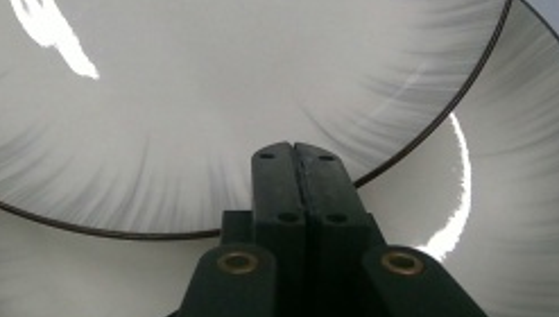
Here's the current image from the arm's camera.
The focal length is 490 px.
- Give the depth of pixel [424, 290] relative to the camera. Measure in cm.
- Approximately 6.4 cm.
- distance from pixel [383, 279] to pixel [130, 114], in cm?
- Best guess: 10.5 cm.
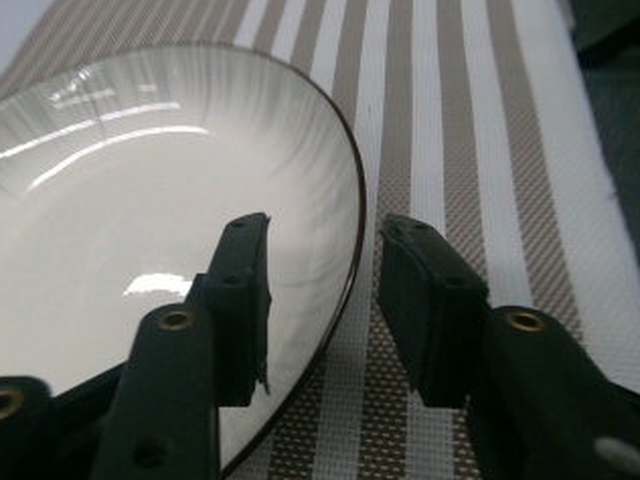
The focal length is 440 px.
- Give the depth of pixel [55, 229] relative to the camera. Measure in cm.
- Approximately 16.7 cm.
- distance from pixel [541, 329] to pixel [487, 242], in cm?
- Best guess: 7.4 cm.
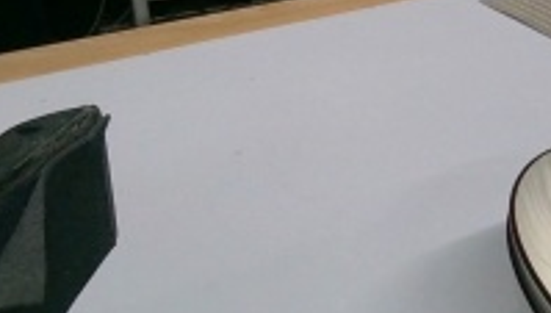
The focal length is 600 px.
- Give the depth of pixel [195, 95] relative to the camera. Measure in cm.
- Approximately 41.5 cm.
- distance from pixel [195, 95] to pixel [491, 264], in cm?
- Best guess: 22.8 cm.
